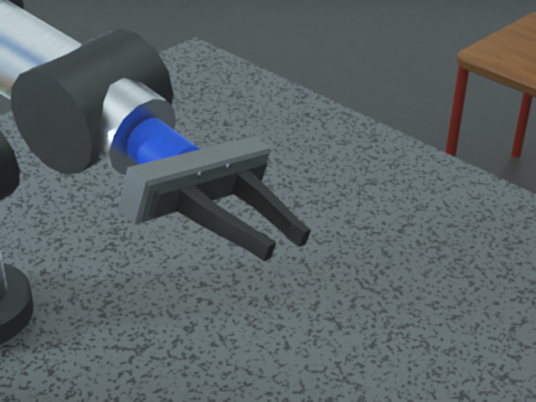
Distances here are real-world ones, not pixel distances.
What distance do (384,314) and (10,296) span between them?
44.3cm

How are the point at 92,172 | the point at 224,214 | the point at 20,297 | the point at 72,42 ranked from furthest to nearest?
the point at 92,172
the point at 20,297
the point at 72,42
the point at 224,214

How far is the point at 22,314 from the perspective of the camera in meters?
1.091

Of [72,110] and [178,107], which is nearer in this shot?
[72,110]

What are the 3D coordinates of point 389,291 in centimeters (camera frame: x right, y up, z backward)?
(15.1, -11.2, -117.8)

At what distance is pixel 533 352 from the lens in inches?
43.06

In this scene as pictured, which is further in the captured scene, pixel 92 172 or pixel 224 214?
pixel 92 172

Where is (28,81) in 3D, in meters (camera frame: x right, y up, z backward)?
(-0.207, 0.103, -0.818)

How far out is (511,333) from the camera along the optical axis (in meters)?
1.119

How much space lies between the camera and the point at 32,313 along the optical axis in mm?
1121

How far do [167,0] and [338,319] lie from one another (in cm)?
282.1

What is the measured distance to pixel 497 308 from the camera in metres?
1.155

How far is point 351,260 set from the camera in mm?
1226

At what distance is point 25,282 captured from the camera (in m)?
1.122

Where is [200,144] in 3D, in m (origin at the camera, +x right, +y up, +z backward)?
(-0.103, 0.087, -1.454)

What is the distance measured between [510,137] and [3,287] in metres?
2.142

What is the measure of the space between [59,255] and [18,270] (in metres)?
0.088

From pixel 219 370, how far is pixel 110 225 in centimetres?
31.1

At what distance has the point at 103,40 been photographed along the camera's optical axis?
0.856m

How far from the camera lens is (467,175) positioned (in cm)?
139.8

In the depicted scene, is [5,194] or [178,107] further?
[178,107]

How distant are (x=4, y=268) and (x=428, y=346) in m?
0.513

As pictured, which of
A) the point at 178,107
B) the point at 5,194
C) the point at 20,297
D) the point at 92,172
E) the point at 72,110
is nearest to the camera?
the point at 72,110
